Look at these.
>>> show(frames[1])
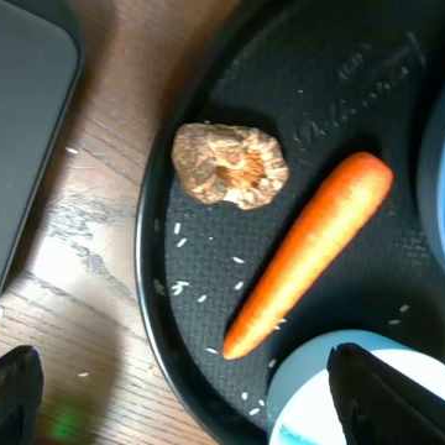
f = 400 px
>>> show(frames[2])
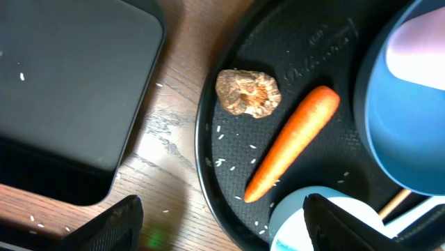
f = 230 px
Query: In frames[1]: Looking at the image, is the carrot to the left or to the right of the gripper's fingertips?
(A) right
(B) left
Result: (A) right
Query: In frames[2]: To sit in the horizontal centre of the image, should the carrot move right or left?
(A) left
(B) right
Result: (A) left
